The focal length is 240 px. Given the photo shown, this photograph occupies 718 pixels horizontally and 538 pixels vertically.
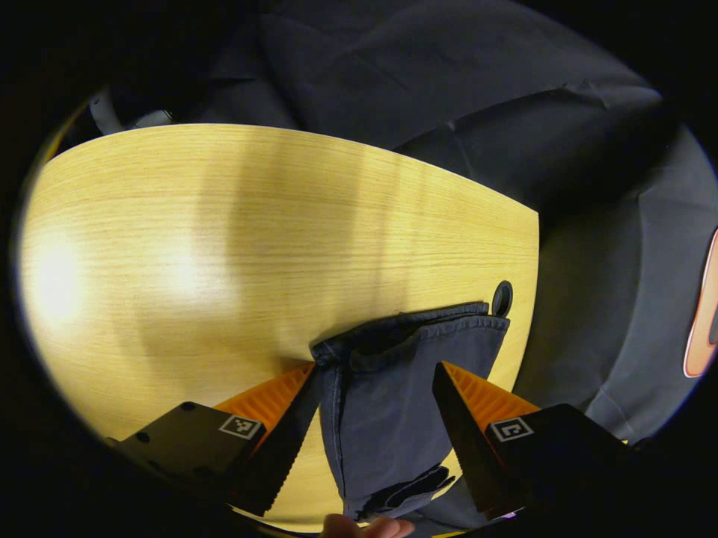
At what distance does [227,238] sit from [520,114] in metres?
0.503

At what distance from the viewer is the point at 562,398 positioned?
0.241 m

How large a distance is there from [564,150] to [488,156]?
174 millimetres

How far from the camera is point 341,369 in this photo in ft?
0.475

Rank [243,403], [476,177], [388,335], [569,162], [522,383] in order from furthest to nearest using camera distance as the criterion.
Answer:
[476,177], [522,383], [569,162], [388,335], [243,403]

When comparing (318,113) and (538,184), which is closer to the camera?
(538,184)

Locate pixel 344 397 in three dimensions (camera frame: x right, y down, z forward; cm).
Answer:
(-1.3, 10.3, 14.8)

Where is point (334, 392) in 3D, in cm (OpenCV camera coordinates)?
(-1.9, 9.6, 14.4)

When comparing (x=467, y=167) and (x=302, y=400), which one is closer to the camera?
(x=302, y=400)

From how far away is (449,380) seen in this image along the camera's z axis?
11.5 centimetres

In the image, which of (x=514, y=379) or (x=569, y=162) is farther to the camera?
(x=514, y=379)

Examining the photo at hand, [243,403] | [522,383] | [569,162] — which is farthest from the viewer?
[522,383]

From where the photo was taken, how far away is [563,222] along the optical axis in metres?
0.274

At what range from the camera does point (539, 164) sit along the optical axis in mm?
294

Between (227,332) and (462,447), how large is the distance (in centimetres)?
13.6

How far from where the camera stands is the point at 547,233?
0.304 m

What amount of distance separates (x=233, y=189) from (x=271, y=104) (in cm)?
71.5

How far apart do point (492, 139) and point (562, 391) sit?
56.8 centimetres

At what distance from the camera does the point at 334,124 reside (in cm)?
51.9

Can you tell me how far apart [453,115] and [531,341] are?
1.711 feet

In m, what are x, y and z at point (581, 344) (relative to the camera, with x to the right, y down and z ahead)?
(0.345, 0.137, 0.234)

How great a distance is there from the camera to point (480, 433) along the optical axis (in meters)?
0.061

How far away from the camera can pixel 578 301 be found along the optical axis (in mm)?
250
